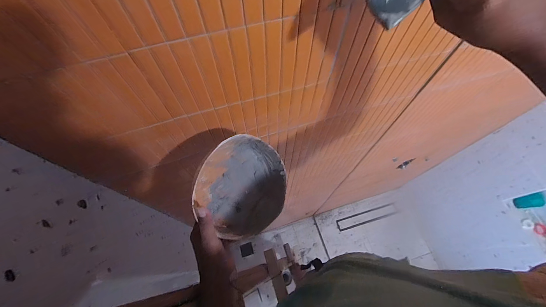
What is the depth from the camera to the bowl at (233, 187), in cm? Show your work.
Edge pixels: (237, 134), (237, 240)
True span parallel to the image plane ~ 19.8 cm
Span in the image = 240 - 134 = 106 px
Focal length ~ 240 px
Depth = focal length * true span / span in the image = 240 * 19.8 / 106 = 44.8 cm
